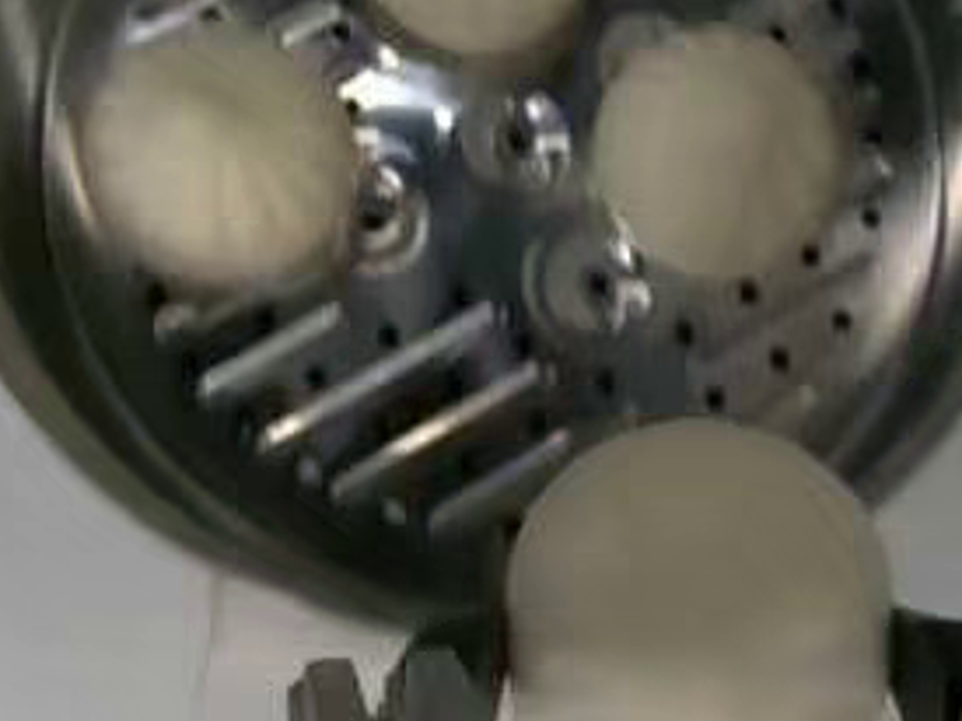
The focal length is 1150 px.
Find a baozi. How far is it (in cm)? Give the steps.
Position in the image: (694, 582)
Edges: (505, 581), (890, 581)
Size in pixels = 890 - 505 = 385 px
Actual size ~ 7.6 cm
Distance = focal length * actual size / size in pixels = 1150 * 7.6 / 385 = 22.7 cm
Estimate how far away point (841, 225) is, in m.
0.369
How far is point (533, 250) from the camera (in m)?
0.357
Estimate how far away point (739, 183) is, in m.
0.333
